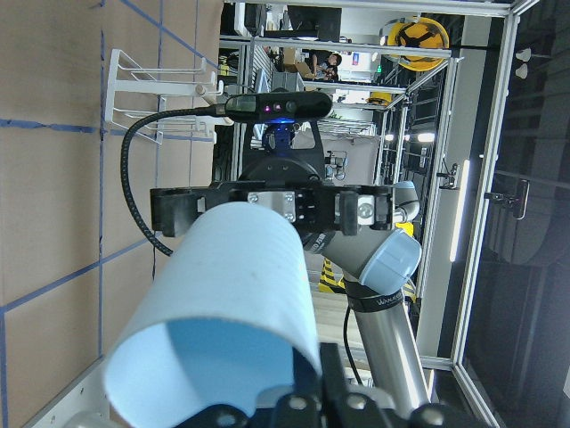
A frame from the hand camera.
Are the camera and the cup at (223, 302) separated by more than 0.05 metres?
Yes
What's the distance from my viewpoint to the surface at (183, 263)?
0.146 metres
How far away does the surface at (395, 302) sit from the point where this was shot?
0.534 metres
Do you think the surface at (117, 319) or the surface at (196, 275) is closer to the camera?
The surface at (196, 275)
What is the distance between the surface at (183, 275) and the cup at (223, 302), measured point to point?
0.023 metres
Distance between the surface at (117, 319) and the surface at (183, 263) please
0.796 metres
What's the camera's distance to the surface at (183, 275)?
0.136 metres
